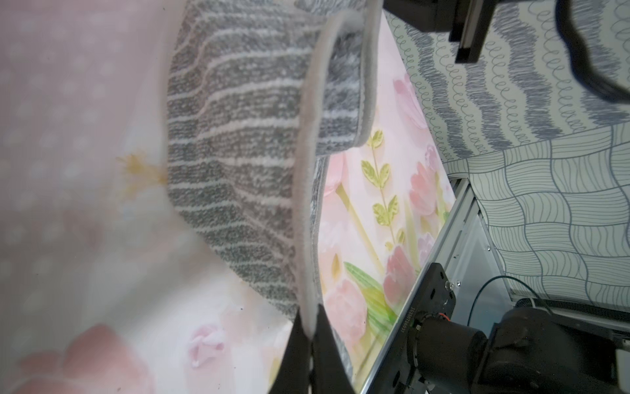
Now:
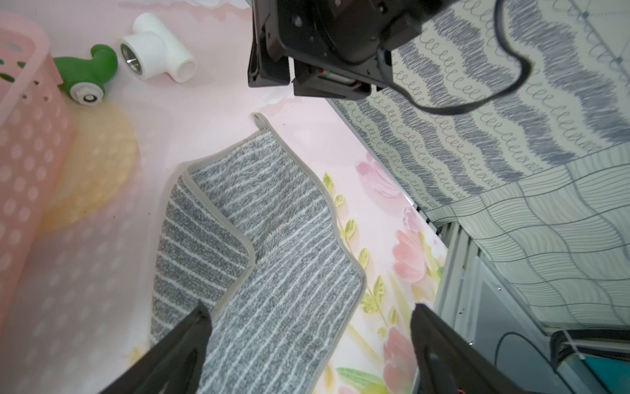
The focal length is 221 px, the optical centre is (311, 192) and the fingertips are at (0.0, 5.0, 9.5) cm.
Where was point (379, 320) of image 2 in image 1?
[388, 235]
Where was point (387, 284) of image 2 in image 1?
[400, 206]
